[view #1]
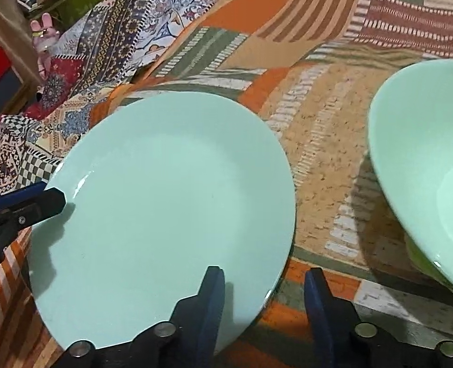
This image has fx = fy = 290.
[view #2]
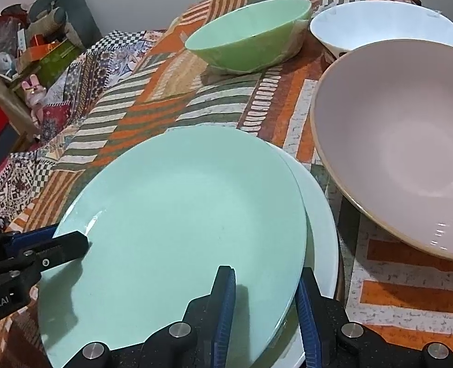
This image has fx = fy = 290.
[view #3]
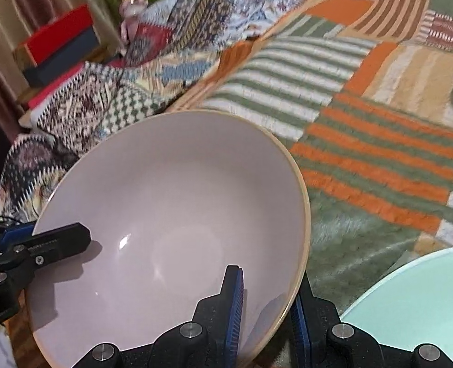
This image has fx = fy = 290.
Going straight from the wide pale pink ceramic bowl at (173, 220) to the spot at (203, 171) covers 3.6 cm.
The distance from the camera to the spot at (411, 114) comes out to 19.6 cm.
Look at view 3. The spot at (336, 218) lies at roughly 15.9 cm from the camera.
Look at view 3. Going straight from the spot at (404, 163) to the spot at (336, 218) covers 6.7 cm.
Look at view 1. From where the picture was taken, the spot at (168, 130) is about 19.7 cm away.
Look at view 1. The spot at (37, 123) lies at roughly 49.3 cm from the camera.
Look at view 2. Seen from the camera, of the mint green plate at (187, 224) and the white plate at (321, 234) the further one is the mint green plate.
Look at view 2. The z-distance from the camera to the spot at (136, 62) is 79.3 cm.
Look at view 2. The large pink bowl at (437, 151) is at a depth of 15.4 cm.
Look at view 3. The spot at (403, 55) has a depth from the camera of 24.5 cm.
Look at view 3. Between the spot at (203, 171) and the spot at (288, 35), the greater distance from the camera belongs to the spot at (288, 35).
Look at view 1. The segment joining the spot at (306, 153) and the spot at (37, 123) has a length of 56.6 cm.
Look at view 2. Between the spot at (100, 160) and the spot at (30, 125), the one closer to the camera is the spot at (100, 160).
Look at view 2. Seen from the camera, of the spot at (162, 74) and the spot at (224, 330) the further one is the spot at (162, 74).
